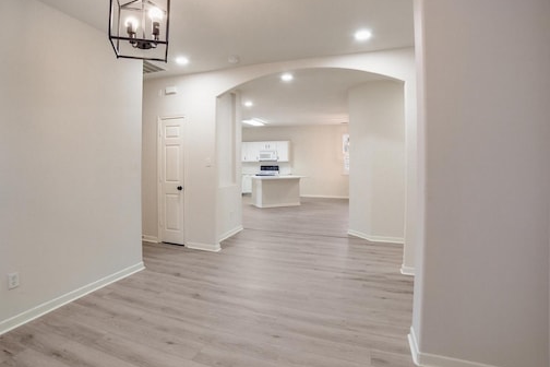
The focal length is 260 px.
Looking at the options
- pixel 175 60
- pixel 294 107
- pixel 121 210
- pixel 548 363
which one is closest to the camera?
pixel 548 363

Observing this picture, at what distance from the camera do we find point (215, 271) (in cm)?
340

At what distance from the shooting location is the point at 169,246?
4410 millimetres

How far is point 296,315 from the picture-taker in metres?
2.46

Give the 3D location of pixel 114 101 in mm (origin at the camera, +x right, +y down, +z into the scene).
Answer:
(-1919, -979, 2898)

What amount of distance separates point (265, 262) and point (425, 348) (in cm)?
222

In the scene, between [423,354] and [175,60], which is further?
[175,60]

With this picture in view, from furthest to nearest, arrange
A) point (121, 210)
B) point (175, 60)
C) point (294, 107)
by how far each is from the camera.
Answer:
1. point (294, 107)
2. point (175, 60)
3. point (121, 210)

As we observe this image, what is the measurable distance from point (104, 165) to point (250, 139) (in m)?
9.06

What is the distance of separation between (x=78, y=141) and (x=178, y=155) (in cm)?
190

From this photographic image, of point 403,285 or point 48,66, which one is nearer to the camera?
point 48,66

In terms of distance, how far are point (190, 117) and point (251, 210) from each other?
4442 millimetres

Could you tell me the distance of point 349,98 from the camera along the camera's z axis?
5451mm

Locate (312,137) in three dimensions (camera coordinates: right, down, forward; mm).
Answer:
(1489, -1960, 11012)

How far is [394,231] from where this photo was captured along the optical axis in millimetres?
4973

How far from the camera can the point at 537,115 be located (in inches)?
65.9

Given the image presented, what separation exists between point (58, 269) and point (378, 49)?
445 centimetres

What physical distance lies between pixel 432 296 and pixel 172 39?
3560 millimetres

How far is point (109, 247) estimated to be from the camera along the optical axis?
293 cm

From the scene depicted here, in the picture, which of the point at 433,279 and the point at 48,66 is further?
the point at 48,66

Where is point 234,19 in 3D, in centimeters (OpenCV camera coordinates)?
(-44, -171, 263)

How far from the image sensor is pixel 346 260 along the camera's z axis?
398cm

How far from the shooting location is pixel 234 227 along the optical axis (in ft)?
17.7
